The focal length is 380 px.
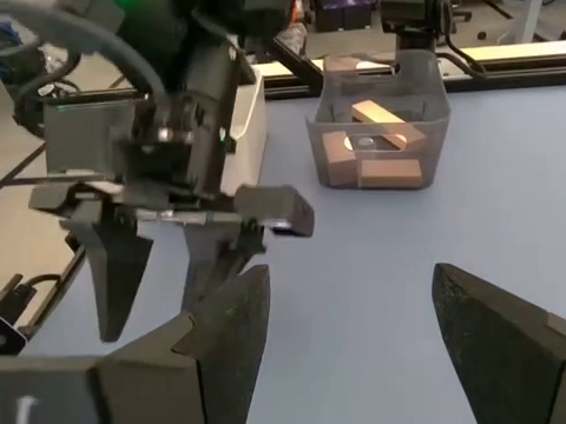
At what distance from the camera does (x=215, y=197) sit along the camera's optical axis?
8.08 inches

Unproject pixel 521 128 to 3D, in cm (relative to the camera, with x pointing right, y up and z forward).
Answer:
(28.6, 10.0, 43.3)

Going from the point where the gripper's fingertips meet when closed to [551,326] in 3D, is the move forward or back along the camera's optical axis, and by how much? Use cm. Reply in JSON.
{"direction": "back", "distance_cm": 4.4}

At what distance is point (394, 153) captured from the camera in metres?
0.35

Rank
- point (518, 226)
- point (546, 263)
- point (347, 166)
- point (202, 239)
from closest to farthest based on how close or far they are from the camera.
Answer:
point (202, 239) < point (546, 263) < point (518, 226) < point (347, 166)

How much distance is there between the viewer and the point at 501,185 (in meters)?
0.36

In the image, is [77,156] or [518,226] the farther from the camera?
[518,226]

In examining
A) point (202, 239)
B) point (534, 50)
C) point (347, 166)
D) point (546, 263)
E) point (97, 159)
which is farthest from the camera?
point (534, 50)

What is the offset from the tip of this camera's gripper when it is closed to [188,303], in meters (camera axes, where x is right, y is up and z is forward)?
(-0.073, -0.033, 0.114)

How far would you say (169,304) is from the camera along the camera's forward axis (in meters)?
0.32

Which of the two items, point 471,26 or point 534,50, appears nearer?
point 534,50

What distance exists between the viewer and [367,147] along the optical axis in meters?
0.35

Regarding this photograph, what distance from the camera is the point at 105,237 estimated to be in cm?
24.2

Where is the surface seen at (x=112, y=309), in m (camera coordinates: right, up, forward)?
(-0.104, -0.060, 0.241)

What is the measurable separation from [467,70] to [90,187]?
0.50 metres

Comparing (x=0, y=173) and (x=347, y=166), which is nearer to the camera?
(x=347, y=166)

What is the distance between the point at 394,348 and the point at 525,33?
2.67m

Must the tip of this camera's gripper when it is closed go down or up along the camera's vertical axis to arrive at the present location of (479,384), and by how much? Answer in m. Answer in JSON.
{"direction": "down", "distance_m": 0.018}

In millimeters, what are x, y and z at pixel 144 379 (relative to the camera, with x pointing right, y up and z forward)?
(-16, -19, 44)

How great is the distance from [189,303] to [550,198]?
33.2 centimetres

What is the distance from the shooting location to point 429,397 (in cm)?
22.6

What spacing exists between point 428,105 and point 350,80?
0.11 meters

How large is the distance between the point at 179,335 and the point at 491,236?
31.8 cm

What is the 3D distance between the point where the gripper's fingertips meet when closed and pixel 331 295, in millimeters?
196

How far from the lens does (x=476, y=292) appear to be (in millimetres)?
80

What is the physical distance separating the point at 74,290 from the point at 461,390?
0.32 m

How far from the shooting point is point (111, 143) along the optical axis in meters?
0.18
